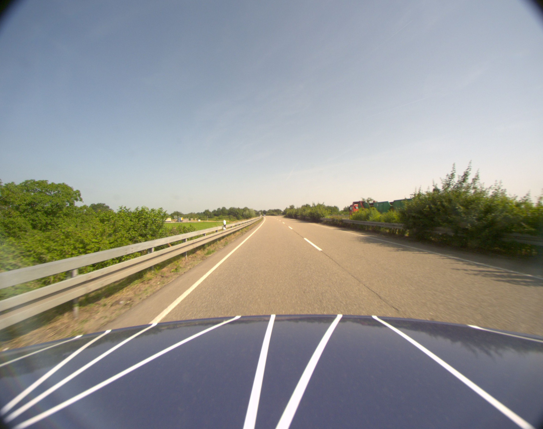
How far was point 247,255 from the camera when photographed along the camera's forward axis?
8145 mm

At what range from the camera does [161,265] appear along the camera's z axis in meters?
5.04

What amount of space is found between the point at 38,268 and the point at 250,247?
7.33m

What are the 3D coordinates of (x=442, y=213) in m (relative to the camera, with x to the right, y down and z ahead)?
(6.83, -0.01, 7.78)

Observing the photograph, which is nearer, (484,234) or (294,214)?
(484,234)

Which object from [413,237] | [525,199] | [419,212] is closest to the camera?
[525,199]

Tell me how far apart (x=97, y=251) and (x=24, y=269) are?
1.79 meters

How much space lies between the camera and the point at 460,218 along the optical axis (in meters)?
7.31

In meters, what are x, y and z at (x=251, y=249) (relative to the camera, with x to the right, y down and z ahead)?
(-0.94, 1.70, 9.49)

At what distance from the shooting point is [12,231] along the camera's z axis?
3507 cm

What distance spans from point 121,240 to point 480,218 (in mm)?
12390

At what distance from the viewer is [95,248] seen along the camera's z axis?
6.98 m

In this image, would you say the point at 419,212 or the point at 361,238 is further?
the point at 361,238

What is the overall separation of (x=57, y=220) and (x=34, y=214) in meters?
3.59

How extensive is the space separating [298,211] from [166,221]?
150 feet

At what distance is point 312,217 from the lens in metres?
33.2

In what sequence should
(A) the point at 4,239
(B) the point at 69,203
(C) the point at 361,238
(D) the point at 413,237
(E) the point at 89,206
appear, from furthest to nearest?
(E) the point at 89,206, (B) the point at 69,203, (A) the point at 4,239, (C) the point at 361,238, (D) the point at 413,237

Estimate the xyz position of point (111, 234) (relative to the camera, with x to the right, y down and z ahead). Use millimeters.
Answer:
(-6402, 826, 7971)

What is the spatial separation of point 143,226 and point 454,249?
14.4 metres

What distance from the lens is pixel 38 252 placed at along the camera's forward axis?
6121 mm

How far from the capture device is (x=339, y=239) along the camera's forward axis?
39.0 ft

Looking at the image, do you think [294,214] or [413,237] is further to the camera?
[294,214]

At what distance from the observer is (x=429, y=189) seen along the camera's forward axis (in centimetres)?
990
